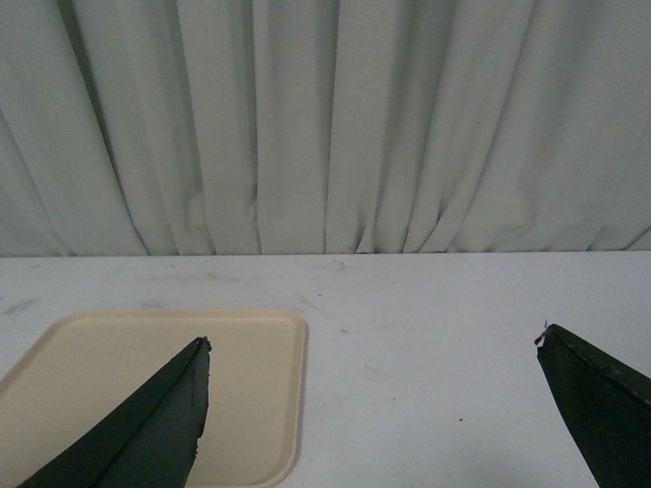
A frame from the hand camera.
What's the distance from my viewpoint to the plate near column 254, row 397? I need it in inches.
Depth: 15.9 inches.
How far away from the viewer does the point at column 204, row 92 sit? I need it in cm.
I'd say 47.4 centimeters.
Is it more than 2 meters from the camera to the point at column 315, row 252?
nope
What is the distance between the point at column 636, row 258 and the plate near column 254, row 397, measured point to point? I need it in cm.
It comes to 61.8 centimeters.
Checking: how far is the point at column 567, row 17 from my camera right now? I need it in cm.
44.6 centimeters, roughly.
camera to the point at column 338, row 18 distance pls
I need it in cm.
I'd say 44.3 centimeters.
